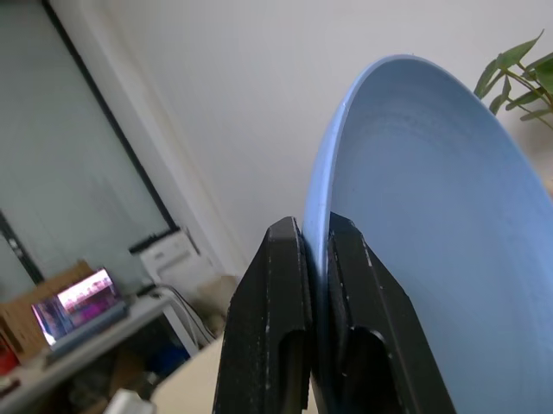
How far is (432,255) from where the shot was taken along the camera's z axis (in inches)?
6.17

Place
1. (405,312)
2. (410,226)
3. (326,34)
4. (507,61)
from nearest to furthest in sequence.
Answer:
(405,312) < (410,226) < (507,61) < (326,34)

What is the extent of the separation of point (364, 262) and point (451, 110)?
5.54 inches

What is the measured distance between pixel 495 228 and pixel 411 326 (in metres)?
0.161

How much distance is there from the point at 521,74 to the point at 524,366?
48.0 cm

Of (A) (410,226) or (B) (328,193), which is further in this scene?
(A) (410,226)

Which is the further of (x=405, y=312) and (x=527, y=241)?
(x=527, y=241)

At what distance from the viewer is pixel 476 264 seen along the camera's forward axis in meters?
0.174

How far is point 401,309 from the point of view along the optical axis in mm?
64

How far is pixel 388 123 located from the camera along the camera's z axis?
0.489ft

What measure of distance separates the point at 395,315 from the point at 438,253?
11.2 cm

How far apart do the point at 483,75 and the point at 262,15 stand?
59.6 cm

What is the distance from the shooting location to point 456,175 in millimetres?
180

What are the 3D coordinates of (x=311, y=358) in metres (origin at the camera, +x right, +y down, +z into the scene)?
(0.007, 0.029, 0.064)

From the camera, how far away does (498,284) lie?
6.94 inches

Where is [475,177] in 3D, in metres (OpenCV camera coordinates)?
(0.112, -0.016, 0.186)

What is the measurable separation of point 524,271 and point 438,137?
0.090 m

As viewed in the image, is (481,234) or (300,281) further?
(481,234)

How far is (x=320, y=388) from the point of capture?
0.222 ft

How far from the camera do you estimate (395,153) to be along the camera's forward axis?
0.501 ft

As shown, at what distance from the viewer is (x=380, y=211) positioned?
0.140m

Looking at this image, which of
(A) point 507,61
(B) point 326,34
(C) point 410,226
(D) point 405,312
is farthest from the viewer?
(B) point 326,34

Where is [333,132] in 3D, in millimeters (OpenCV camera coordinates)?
(16, -20, 90)
